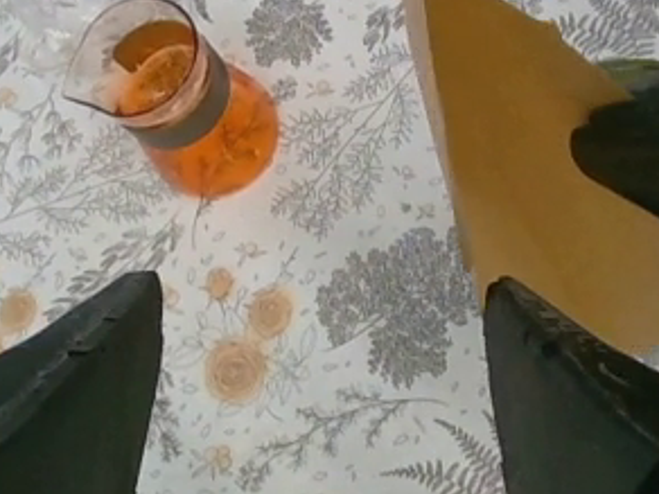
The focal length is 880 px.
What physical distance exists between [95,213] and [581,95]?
504mm

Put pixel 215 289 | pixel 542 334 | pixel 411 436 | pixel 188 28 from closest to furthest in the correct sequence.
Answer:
pixel 542 334 → pixel 188 28 → pixel 411 436 → pixel 215 289

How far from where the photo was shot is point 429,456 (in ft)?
1.681

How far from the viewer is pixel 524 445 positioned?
118mm

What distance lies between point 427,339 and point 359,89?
0.554 ft

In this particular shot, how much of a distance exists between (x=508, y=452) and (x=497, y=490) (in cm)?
39.4

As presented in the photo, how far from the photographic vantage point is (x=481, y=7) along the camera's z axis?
11.7 cm

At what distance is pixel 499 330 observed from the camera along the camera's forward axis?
0.134 metres

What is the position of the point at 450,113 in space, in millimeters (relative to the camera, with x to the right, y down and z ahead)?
(19, -21, 137)

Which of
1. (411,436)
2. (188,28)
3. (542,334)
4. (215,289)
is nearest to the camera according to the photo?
(542,334)

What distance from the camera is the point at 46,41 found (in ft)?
2.076

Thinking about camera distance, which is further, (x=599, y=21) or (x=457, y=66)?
(x=599, y=21)

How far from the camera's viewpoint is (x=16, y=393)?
3.55 inches

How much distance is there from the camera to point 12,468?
8.0 centimetres

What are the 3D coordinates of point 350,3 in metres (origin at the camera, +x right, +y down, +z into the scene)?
(0.015, -0.167, 0.590)

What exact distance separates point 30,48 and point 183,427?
30.1 cm

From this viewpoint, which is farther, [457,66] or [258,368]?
[258,368]

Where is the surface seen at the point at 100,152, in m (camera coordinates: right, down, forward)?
(-0.159, -0.066, 0.607)

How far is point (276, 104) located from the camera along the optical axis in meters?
0.586

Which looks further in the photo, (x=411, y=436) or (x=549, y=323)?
(x=411, y=436)

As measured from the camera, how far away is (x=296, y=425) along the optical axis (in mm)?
534

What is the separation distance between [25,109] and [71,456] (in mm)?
579

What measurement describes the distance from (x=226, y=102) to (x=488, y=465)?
254 mm
